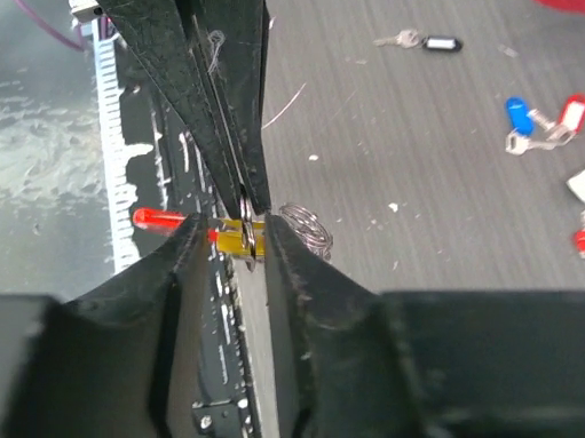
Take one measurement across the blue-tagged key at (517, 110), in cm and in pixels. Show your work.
Actual size: about 4.6 cm
Edges: (514, 97), (525, 135)
Size in the image = sqrt((525 - 514)^2 + (135 - 97)^2) = 40 px
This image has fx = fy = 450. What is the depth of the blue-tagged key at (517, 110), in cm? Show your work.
Depth = focal length * actual size / size in the image = 450 * 4.6 / 40 = 51.8 cm
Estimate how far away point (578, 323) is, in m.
0.033
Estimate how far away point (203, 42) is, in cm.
11.8
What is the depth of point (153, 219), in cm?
19.7
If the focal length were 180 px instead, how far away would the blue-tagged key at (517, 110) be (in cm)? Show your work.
Depth = focal length * actual size / size in the image = 180 * 4.6 / 40 = 20.7 cm
